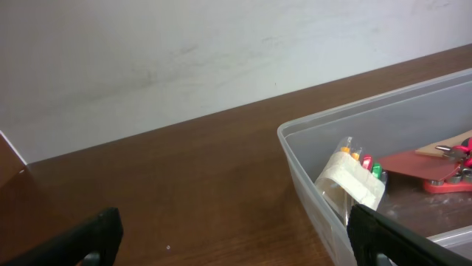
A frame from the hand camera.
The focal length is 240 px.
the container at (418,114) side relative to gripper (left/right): right
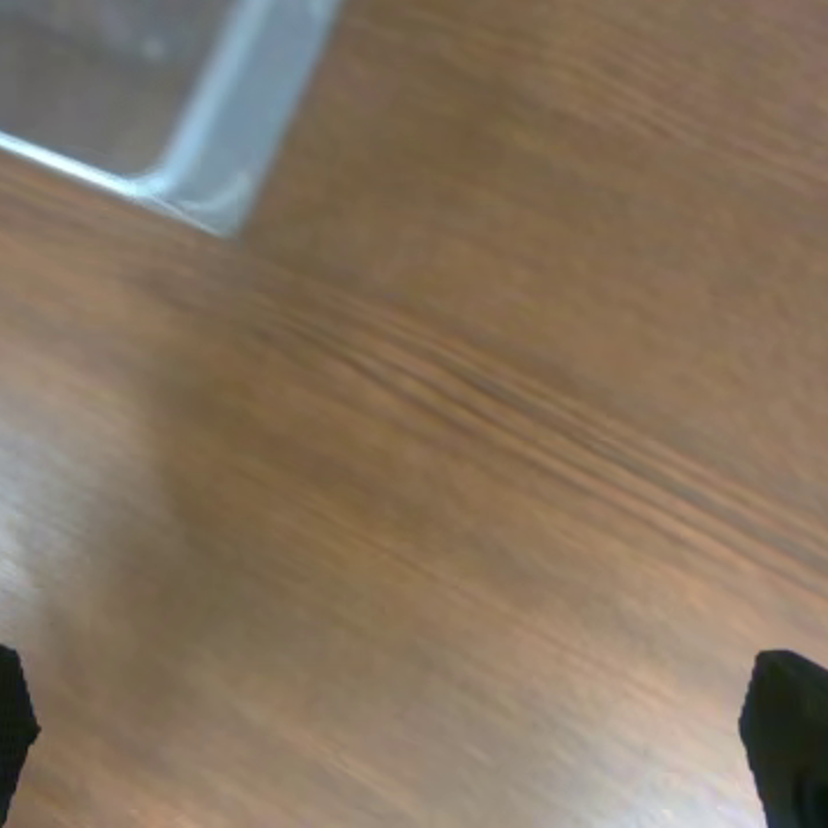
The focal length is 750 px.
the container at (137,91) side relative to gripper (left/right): left
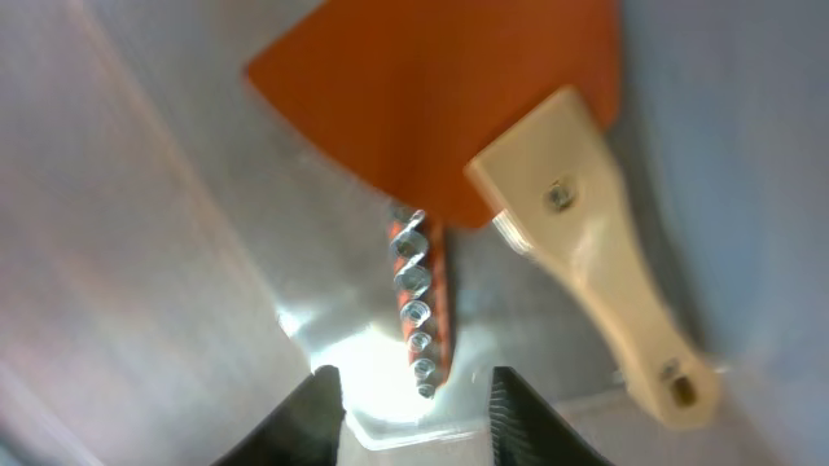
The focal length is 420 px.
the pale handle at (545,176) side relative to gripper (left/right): right
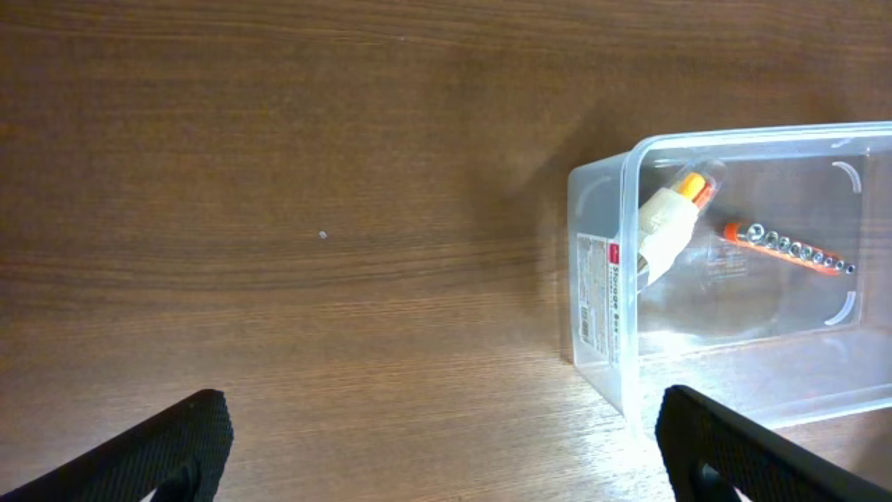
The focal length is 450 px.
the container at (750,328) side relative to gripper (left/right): right
